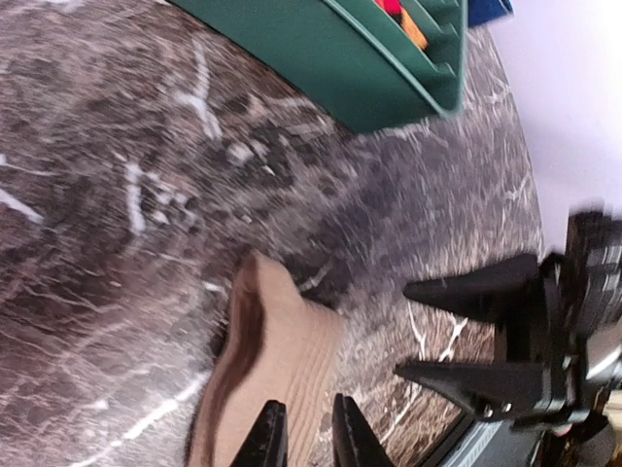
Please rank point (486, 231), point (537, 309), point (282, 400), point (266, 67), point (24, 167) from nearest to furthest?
point (24, 167) → point (537, 309) → point (282, 400) → point (266, 67) → point (486, 231)

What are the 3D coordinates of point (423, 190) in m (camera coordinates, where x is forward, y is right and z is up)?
(0.308, 0.118, 0.043)

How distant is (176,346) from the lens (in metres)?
0.170

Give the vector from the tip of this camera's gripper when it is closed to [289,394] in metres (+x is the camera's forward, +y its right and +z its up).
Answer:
(0.098, -0.011, -0.045)

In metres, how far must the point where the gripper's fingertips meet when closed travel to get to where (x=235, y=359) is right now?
0.095

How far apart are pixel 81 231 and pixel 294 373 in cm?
14.7

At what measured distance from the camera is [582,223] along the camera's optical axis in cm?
9.3

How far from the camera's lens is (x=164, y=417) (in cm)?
16.0

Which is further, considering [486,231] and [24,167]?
[486,231]

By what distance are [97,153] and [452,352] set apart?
1.208 feet

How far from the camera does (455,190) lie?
1.137 ft

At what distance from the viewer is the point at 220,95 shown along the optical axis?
0.195 metres

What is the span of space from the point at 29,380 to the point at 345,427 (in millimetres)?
161

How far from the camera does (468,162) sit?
375mm

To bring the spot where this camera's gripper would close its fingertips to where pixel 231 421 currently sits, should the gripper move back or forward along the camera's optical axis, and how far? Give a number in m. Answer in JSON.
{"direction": "forward", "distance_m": 0.072}

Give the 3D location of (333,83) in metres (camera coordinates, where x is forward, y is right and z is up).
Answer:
(0.204, 0.021, 0.099)

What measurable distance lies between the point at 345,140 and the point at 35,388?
0.266 metres

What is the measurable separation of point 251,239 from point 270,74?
0.118 metres

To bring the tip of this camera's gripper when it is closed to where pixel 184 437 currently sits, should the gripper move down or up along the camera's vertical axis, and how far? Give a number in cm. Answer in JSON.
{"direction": "down", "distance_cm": 6.6}

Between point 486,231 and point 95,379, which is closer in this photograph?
point 95,379

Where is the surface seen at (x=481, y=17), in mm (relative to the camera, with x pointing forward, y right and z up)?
(402, 287, 348)

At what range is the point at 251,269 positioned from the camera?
18.3cm

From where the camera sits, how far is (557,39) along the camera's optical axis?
47.2 cm

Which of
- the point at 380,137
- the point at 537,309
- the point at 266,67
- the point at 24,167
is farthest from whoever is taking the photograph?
the point at 380,137

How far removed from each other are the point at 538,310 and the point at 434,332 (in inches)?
6.45

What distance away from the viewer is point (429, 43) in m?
0.253

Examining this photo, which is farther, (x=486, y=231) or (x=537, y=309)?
(x=486, y=231)
